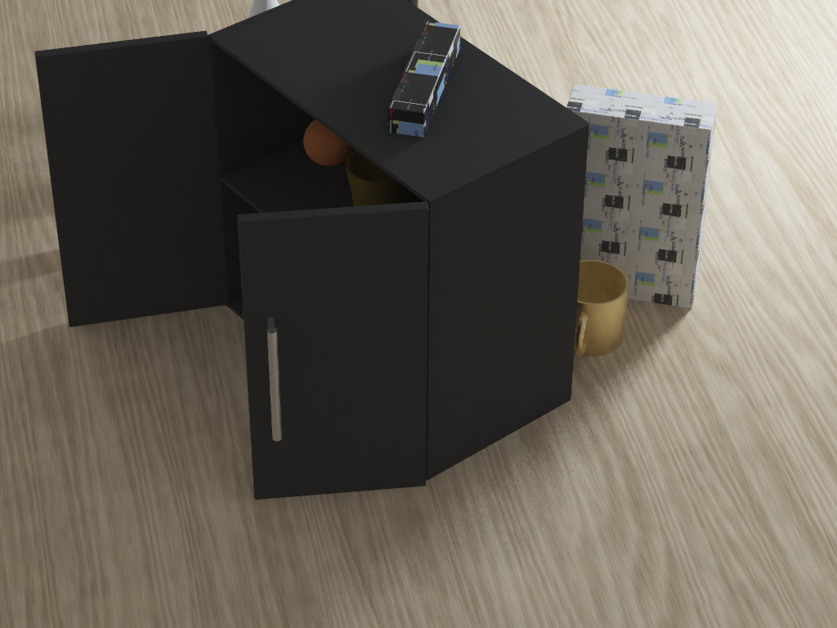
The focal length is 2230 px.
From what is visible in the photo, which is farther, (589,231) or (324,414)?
(589,231)

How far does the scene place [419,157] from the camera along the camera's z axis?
244.3 cm

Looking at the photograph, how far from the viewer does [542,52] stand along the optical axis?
3.352 m

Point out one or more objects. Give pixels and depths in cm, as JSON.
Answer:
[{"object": "mug", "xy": [600, 308], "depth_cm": 277.0}]

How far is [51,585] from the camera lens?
2.515 meters

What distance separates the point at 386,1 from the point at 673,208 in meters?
0.448

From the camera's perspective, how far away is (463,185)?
2404mm

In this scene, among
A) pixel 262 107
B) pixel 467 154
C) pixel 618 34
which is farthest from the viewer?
pixel 618 34

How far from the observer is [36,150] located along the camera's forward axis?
315.5 centimetres

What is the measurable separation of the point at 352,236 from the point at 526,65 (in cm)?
101.0

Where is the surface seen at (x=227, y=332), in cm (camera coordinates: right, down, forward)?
(-24.4, 2.4, 285.3)

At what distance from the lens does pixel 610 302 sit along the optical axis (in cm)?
277.0

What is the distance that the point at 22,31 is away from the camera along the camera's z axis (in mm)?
3389

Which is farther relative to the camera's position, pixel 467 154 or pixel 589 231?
pixel 589 231

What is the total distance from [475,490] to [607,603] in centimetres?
23.1

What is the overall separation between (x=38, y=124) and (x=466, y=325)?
3.080 ft

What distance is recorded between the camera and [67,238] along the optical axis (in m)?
2.765

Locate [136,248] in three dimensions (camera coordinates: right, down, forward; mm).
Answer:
(-353, -83, 2799)
